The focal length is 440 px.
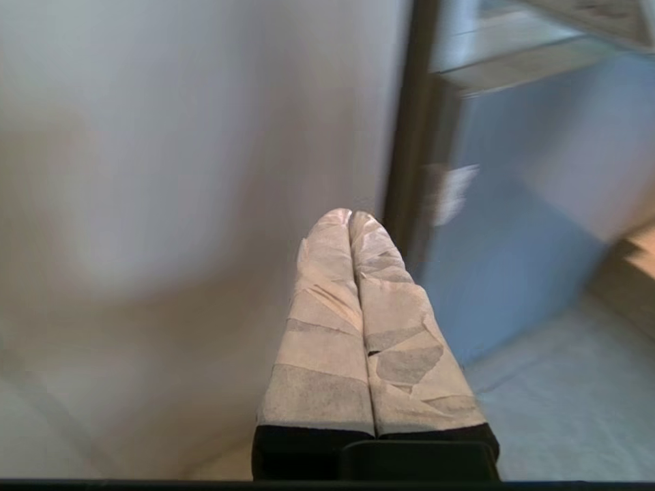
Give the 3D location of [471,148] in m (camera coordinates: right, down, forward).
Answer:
(0.172, -0.119, 0.557)

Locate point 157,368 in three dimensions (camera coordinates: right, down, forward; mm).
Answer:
(-264, 189, 678)

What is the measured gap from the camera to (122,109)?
401 millimetres

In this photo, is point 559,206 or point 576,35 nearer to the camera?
point 576,35

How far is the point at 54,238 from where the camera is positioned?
0.450 metres

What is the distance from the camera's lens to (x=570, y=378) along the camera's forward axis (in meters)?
1.143

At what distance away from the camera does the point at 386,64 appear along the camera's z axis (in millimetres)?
519

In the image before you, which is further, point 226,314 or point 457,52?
point 226,314

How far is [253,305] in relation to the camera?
0.691 meters

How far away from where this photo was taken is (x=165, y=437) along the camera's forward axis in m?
0.825

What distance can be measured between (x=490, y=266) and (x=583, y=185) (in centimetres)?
20.4

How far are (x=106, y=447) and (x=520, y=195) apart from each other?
0.796 m

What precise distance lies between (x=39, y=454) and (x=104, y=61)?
0.624m

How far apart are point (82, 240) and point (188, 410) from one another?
45.0 cm

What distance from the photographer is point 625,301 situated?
1.322m

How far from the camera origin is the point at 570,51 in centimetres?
59.0

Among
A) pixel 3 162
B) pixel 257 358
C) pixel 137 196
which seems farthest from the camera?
pixel 257 358

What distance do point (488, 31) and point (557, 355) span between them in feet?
3.053

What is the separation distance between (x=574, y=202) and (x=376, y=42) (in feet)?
1.722

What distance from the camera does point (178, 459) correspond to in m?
0.910

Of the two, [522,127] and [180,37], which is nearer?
[180,37]

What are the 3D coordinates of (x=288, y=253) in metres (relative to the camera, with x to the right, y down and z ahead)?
(-0.059, 0.010, 0.642)

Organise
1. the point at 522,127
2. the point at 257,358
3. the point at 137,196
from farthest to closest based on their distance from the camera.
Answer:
the point at 257,358 → the point at 522,127 → the point at 137,196
